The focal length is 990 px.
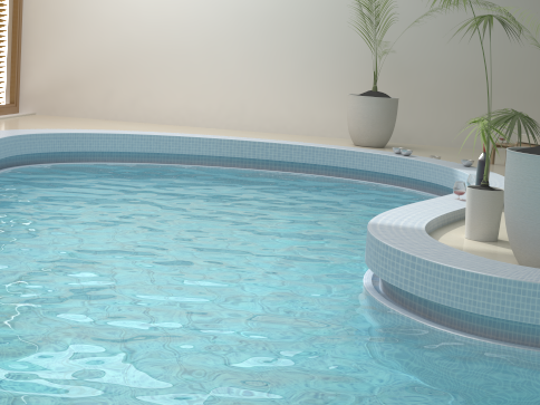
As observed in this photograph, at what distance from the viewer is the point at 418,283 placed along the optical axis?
5070 millimetres

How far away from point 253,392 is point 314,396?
0.24 m

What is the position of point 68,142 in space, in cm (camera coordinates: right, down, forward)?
(-212, -64, 1076)

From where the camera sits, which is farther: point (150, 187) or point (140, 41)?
point (140, 41)

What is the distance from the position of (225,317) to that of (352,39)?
355 inches

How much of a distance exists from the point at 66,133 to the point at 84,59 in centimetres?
338

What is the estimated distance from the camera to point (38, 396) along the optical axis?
3.74m

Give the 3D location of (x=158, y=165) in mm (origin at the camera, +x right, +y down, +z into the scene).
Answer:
(-1225, -412, 11207)

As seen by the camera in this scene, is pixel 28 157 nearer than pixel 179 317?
No

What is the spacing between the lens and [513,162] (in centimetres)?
516

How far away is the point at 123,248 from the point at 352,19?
768cm

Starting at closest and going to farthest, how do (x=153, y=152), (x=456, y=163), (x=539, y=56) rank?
(x=456, y=163), (x=153, y=152), (x=539, y=56)

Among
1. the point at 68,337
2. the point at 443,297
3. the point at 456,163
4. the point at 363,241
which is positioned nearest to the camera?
the point at 68,337

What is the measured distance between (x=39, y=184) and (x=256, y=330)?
4.87m

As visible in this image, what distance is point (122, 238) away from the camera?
22.5 ft

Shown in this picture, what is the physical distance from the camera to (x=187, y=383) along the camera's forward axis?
3.96 metres

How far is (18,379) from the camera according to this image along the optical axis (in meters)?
3.92

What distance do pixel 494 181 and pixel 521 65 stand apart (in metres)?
4.92

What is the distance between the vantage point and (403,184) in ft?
35.2

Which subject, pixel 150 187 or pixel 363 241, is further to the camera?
pixel 150 187

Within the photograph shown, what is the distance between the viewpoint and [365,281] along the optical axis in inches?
233

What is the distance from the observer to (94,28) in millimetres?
13767

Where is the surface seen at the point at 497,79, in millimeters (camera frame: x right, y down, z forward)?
(3104, -1681, 13297)
